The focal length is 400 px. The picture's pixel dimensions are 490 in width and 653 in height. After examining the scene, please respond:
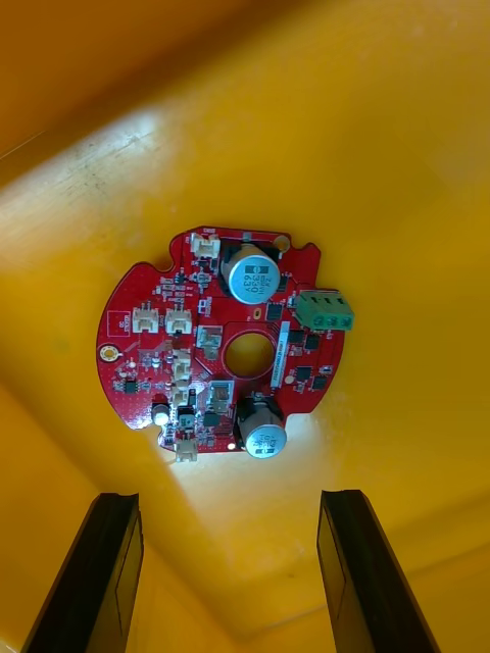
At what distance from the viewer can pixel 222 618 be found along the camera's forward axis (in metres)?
0.224

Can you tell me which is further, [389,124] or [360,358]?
[360,358]

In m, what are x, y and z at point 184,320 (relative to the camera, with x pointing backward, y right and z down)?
(-0.130, -0.016, 0.001)

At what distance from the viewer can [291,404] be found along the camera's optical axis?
16.1cm

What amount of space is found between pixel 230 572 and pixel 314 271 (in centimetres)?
16.8

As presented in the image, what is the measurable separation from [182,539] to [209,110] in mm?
190

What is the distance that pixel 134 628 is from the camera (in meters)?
0.167

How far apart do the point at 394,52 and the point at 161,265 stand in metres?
0.098

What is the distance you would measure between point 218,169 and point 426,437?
5.66 inches

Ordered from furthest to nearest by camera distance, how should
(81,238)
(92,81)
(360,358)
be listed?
1. (360,358)
2. (81,238)
3. (92,81)

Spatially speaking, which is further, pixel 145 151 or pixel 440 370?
pixel 440 370

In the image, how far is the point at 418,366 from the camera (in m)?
0.163

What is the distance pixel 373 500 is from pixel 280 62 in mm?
188

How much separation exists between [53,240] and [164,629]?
0.180 metres

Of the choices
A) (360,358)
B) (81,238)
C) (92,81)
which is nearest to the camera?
(92,81)

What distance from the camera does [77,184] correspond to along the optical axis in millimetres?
130

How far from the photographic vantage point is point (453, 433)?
177mm

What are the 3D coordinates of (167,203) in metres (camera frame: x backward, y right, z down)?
(-0.133, -0.022, -0.038)

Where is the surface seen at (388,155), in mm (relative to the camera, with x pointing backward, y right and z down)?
(-130, 50, -53)

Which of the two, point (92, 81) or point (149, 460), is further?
point (149, 460)

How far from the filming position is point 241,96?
12.2 centimetres

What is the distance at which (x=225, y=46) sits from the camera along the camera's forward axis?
0.116 meters

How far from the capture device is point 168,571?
20.3cm
